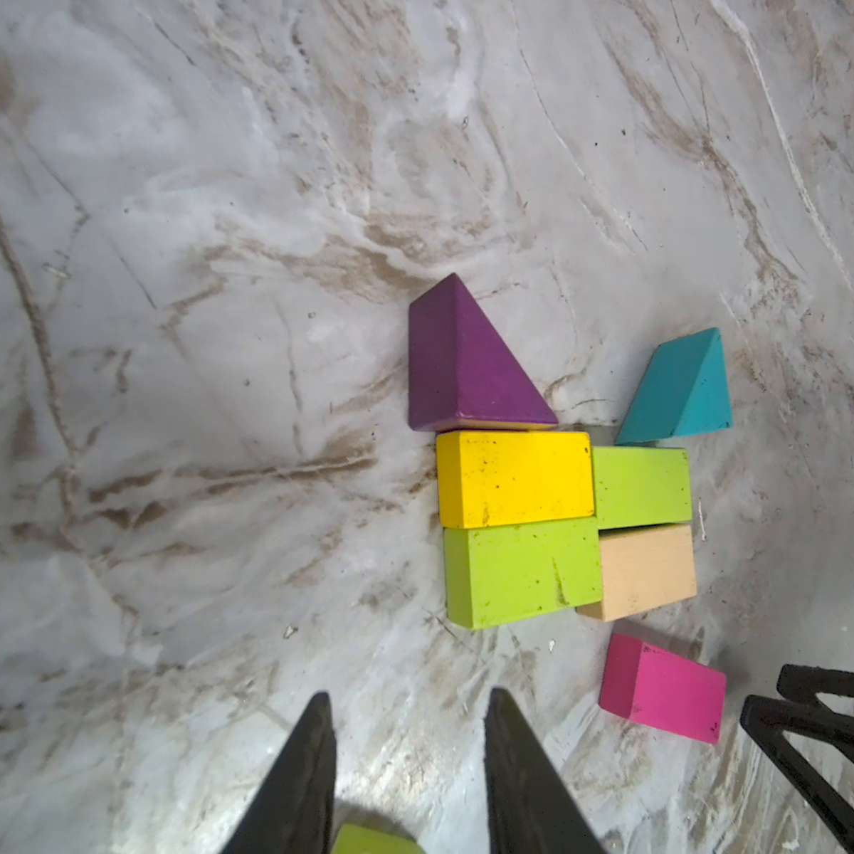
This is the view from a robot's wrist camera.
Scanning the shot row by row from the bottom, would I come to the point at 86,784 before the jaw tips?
Yes.
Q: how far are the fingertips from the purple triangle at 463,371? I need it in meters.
That's about 0.084m.
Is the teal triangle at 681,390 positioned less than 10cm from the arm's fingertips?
No.
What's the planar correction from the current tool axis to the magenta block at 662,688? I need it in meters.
Move 0.100m to the right and 0.080m down.
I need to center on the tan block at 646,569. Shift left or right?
Right, that's it.
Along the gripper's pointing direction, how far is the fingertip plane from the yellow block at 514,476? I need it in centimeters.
I'd say 7.9cm.
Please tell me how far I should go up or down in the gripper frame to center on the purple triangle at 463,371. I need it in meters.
Go 0.042m up.
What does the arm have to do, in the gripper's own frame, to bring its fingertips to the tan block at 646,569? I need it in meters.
Go 0.095m to the right, 0.042m down and 0.089m forward.
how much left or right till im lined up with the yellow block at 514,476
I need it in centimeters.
Should be 3.6cm to the right.
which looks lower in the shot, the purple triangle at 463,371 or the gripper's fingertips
The gripper's fingertips are lower in the shot.
